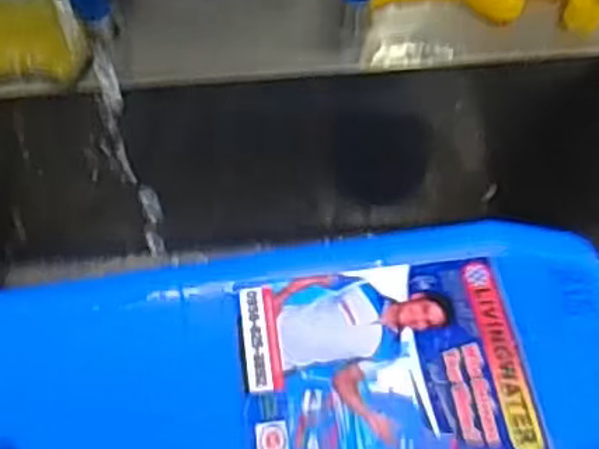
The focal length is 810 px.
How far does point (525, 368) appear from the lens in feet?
1.267

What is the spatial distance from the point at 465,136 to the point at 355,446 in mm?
704

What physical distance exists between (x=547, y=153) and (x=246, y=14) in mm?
335

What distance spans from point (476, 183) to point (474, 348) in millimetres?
662

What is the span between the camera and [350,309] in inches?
15.83

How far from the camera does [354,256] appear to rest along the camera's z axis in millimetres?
425

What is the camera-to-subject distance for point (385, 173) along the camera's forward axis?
104.2 cm

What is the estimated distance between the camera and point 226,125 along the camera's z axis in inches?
39.05

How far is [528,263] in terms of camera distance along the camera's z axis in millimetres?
418

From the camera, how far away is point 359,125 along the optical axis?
1023mm

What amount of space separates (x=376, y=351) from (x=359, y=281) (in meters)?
0.038

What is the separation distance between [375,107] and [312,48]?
0.334m

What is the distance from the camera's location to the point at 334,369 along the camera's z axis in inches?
15.14

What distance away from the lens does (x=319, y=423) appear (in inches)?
14.63

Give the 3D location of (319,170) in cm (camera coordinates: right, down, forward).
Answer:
(2.5, -7.0, 103.8)

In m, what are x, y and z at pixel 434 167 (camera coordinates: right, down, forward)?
(0.171, -0.074, 1.033)

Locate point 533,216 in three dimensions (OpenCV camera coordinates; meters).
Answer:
(0.238, -0.009, 0.835)

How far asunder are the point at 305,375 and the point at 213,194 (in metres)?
0.657
